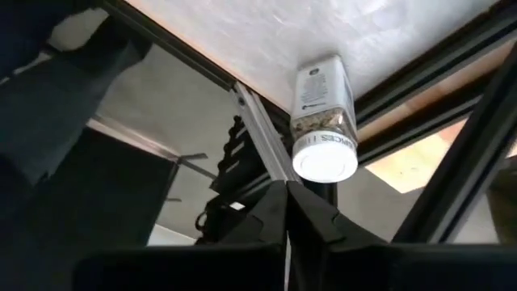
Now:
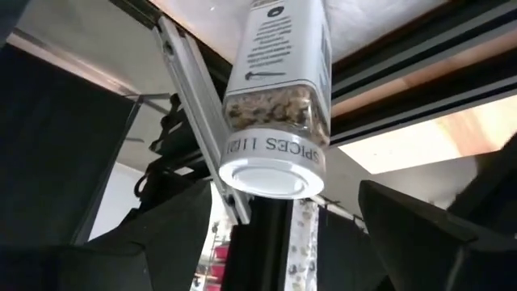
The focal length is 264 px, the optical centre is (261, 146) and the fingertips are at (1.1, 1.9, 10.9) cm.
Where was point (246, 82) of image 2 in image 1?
[303, 111]
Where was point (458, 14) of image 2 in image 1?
[436, 56]
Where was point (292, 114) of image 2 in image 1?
[333, 123]
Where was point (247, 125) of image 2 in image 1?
[307, 133]
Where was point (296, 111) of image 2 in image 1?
[335, 121]
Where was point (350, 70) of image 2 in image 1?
[366, 103]
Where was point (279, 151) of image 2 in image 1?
[330, 141]
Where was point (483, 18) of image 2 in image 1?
[455, 54]
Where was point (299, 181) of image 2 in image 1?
[341, 162]
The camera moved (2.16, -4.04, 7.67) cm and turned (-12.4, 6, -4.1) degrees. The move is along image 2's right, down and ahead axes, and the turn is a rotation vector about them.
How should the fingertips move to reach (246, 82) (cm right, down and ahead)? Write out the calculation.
Match in image 1: (303, 111)
Lens distortion: small
Corrected for the turn = (303, 111) rotated by (12.4, -6, 4.1) degrees = (281, 53)
Parallax in x = 281 − 246 = 35 px
Pixels from centre = 281 − 261 = 20 px
Depth = (focal length × move right − pixels from centre × move ahead) ÷ parallax = (264 × 2.16 − 20 × 7.67) ÷ 35 = (570.24 − 153.4) ÷ 35 = 416.84 ÷ 35 = 11.9 cm
Right of the camera = (x − centre x) × depth ÷ focal length = (246 − 261) × 11.9 ÷ 264 = -0.7 cm
Down from the camera = (y − centre y) × depth ÷ focal length = (82 − 146) × 11.9 ÷ 264 = -2.9 cm
Offset = (right, down, depth) − fingertips = (-0.7, -2.9, 11.9) − (1.1, 1.9, 10.9) = (-1.8, -4.8, 1.0) cm
Between the fingers? no
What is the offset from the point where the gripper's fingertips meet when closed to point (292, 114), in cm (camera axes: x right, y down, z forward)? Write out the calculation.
Match in image 1: (333, 123)
Lens distortion: small
Corrected for the turn = (333, 123) rotated by (12.4, -6, 4.1) degrees = (310, 69)
Parallax in y = 69 − 114 = -45 px
Pixels from centre = 69 − 146 = -77 px
Depth = (focal length × move down − pixels from centre × move ahead) ÷ parallax = (264 × (-4.04) − (-77) × 7.67) ÷ (-45) = (-1066.56 − (-590.59)) ÷ (-45) = -475.97 ÷ (-45) = 10.6 cm
Right of the camera = (x − centre x) × depth ÷ focal length = (292 − 261) × 10.6 ÷ 264 = 1.2 cm
Down from the camera = (y − centre y) × depth ÷ focal length = (114 − 146) × 10.6 ÷ 264 = -1.3 cm
Offset = (right, down, depth) − fingertips = (1.2, -1.3, 10.6) − (1.1, 1.9, 10.9) = (0.1, -3.2, -0.3) cm
Between the fingers? no
